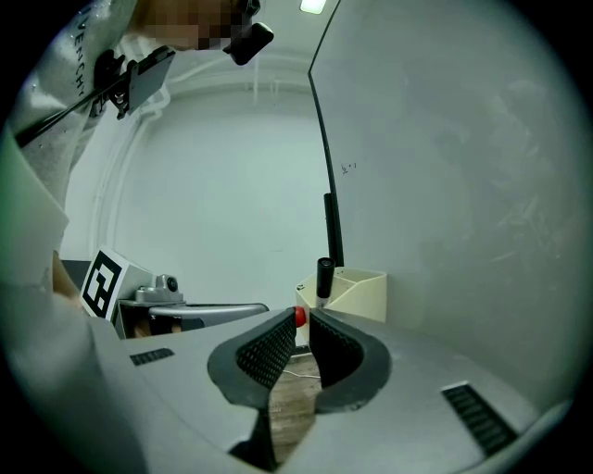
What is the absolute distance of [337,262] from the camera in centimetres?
29.0

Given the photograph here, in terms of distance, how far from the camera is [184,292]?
108.5 cm

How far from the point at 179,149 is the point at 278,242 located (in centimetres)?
159.7

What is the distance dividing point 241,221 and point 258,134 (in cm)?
105.2

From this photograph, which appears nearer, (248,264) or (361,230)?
(361,230)

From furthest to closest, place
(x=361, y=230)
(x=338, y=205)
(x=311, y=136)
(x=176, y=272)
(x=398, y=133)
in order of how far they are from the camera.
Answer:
1. (x=311, y=136)
2. (x=176, y=272)
3. (x=338, y=205)
4. (x=361, y=230)
5. (x=398, y=133)

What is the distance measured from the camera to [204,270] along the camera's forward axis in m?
1.15

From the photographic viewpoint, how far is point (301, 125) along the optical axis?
1.52 m

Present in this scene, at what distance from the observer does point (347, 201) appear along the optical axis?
0.26 meters

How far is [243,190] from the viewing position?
4.238 ft

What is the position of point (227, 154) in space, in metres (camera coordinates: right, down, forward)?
(-0.749, -0.883, 1.286)

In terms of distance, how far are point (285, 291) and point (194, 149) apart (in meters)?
1.83

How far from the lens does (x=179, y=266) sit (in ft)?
3.59

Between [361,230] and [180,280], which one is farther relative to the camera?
[180,280]

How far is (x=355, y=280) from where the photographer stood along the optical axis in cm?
23.1

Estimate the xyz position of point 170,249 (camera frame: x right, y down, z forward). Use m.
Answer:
(-1.231, 0.130, 1.089)

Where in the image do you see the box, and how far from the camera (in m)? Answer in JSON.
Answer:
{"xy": [357, 291], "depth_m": 0.144}

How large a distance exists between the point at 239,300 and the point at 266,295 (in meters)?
0.26
